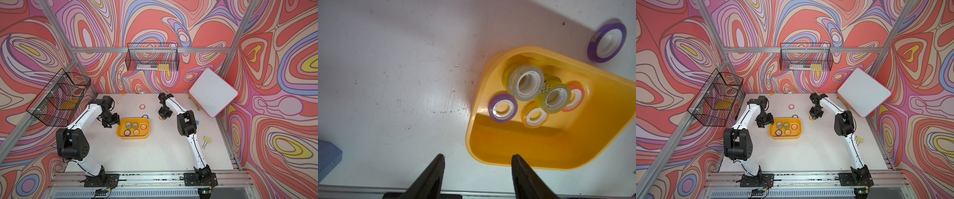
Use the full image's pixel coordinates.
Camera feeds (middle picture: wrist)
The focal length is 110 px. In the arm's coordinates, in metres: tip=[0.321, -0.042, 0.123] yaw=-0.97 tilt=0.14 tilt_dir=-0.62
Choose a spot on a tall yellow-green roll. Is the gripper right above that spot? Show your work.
Tall yellow-green roll: pixel (556, 97)
Where the gripper would land: (472, 124)
Gap right in the image ≈ 0.143 m
Gap up in the image ≈ 0.009 m
Image right, in the arm's axes = (cos(yaw), sin(yaw)) = (cos(-0.97), sin(-0.97)) = (0.565, -0.825)
Image up, in the arm's axes = (-sin(yaw), cos(yaw)) = (0.825, 0.565)
Move = gap right × image right + gap up × image up = 0.143 × (0.565, -0.825) + 0.009 × (0.825, 0.565) = (0.088, -0.113) m
Goal = tip + move = (0.321, -0.042) + (0.088, -0.113) = (0.409, -0.155) m
Length of the move = √(0.088² + (-0.113)²) = 0.143 m
Lined up (within 0.02 m)? 0.143 ≥ 0.02, so no
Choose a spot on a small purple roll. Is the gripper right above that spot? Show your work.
Small purple roll: pixel (503, 107)
Where the gripper would land: (472, 124)
Gap right in the image ≈ 0.064 m
Gap up in the image ≈ -0.017 m, after correcting for the viewing angle (in raw pixels, the point is above the landing spot)
Image right, in the arm's axes = (cos(yaw), sin(yaw)) = (cos(-0.97), sin(-0.97)) = (0.565, -0.825)
Image up, in the arm's axes = (-sin(yaw), cos(yaw)) = (0.825, 0.565)
Move = gap right × image right + gap up × image up = 0.064 × (0.565, -0.825) + (-0.017) × (0.825, 0.565) = (0.022, -0.062) m
Goal = tip + move = (0.321, -0.042) + (0.022, -0.062) = (0.343, -0.104) m
Length of the move = √(0.022² + (-0.062)²) = 0.066 m
Lined up (within 0.02 m)? 0.066 ≥ 0.02, so no
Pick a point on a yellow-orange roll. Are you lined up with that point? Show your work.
Yellow-orange roll: pixel (535, 116)
Where the gripper would land: (472, 124)
Gap right in the image ≈ 0.132 m
Gap up in the image ≈ -0.038 m, after correcting for the viewing angle (in raw pixels, the point is above the landing spot)
Image right, in the arm's axes = (cos(yaw), sin(yaw)) = (cos(-0.97), sin(-0.97)) = (0.565, -0.825)
Image up, in the arm's axes = (-sin(yaw), cos(yaw)) = (0.825, 0.565)
Move = gap right × image right + gap up × image up = 0.132 × (0.565, -0.825) + (-0.038) × (0.825, 0.565) = (0.043, -0.130) m
Goal = tip + move = (0.321, -0.042) + (0.043, -0.130) = (0.364, -0.172) m
Length of the move = √(0.043² + (-0.130)²) = 0.137 m
Lined up (within 0.02 m)? 0.137 ≥ 0.02, so no
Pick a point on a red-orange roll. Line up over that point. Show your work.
Red-orange roll: pixel (576, 99)
Where the gripper would land: (472, 124)
Gap right in the image ≈ 0.205 m
Gap up in the image ≈ -0.005 m, after correcting for the viewing angle (in raw pixels, the point is above the landing spot)
Image right, in the arm's axes = (cos(yaw), sin(yaw)) = (cos(-0.97), sin(-0.97)) = (0.565, -0.825)
Image up, in the arm's axes = (-sin(yaw), cos(yaw)) = (0.825, 0.565)
Move = gap right × image right + gap up × image up = 0.205 × (0.565, -0.825) + (-0.005) × (0.825, 0.565) = (0.112, -0.172) m
Goal = tip + move = (0.321, -0.042) + (0.112, -0.172) = (0.433, -0.214) m
Length of the move = √(0.112² + (-0.172)²) = 0.205 m
Lined up before moving (within 0.02 m)? 0.205 ≥ 0.02, so no
